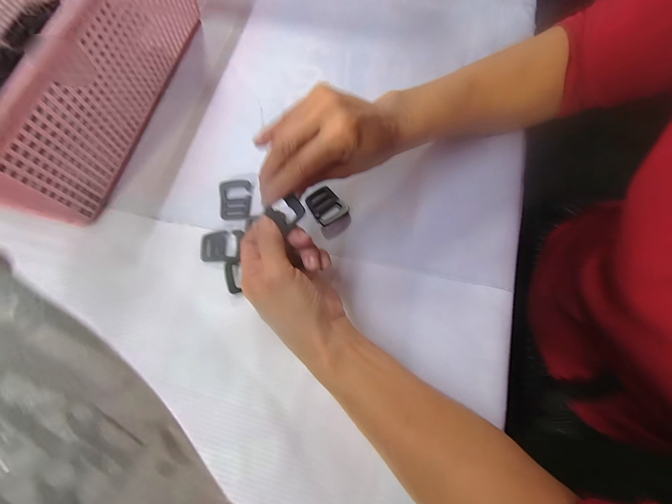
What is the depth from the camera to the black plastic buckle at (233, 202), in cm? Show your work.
Opposite edges: (235, 179), (235, 220)
True size across the view ≈ 4.3 cm
Size in the image = 220 − 179 = 41 px
Focal length ≈ 290 px
Depth = focal length × true size / size in the image = 290 × 4.3 / 41 = 30.4 cm
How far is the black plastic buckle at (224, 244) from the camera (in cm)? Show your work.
Opposite edges: (200, 246), (239, 246)
True size across the view ≈ 3.9 cm
Size in the image = 239 − 200 = 39 px
Depth = focal length × true size / size in the image = 290 × 3.9 / 39 = 29.0 cm
